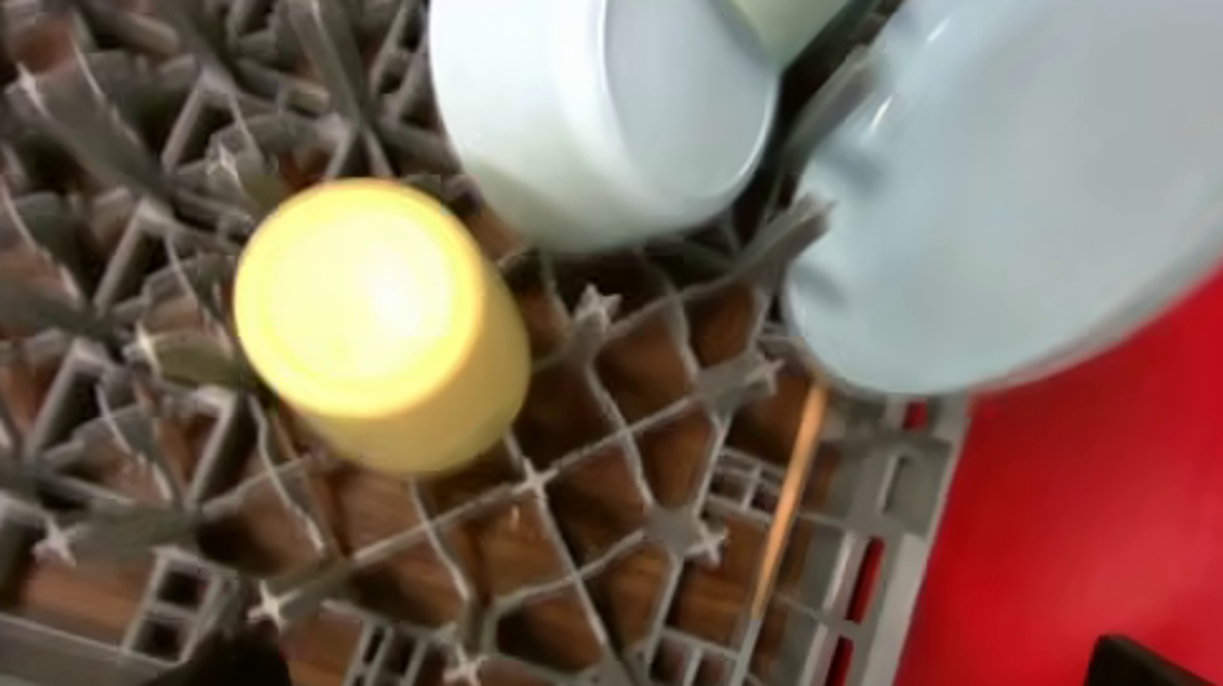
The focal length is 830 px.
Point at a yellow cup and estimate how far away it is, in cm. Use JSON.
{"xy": [381, 325], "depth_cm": 18.6}
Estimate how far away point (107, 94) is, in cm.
27.3
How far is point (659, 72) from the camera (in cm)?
22.4
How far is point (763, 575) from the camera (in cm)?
31.7
